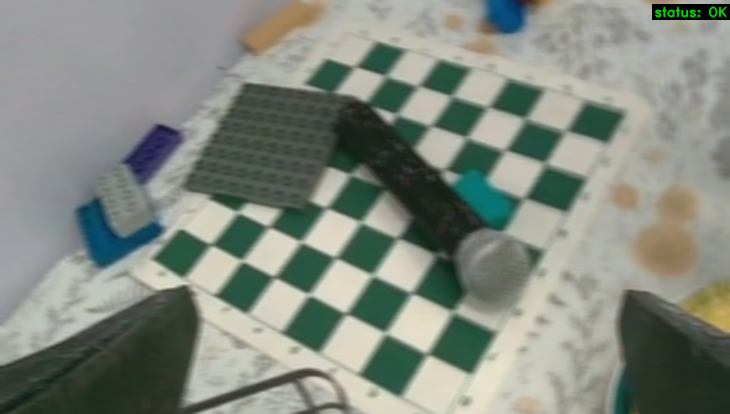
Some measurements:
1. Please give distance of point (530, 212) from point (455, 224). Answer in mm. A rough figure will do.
Around 72 mm, point to point.
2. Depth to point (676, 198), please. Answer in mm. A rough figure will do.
Close to 540 mm.
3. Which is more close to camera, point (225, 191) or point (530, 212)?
It's point (530, 212).
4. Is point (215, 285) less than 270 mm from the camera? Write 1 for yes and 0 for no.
0
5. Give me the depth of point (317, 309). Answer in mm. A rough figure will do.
573 mm from the camera.
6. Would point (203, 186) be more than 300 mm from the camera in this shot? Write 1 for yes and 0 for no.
1
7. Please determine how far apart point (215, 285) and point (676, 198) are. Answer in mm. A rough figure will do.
Looks like 373 mm.
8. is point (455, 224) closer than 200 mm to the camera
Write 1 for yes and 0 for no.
0
